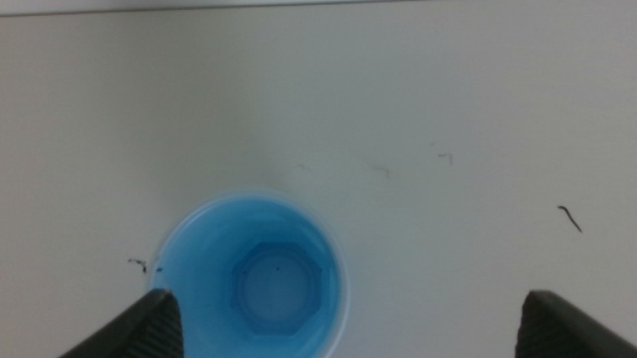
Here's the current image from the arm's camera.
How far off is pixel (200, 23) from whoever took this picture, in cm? Its depth is about 31.2 cm.
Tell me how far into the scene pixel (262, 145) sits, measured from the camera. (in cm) Somewhere near 29.8 cm.
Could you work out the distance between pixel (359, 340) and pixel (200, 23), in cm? 19.1 cm
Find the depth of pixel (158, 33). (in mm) Its depth is about 313 mm.
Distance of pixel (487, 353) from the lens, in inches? Somewhere near 10.6 in.
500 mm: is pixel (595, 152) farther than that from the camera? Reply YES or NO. NO.
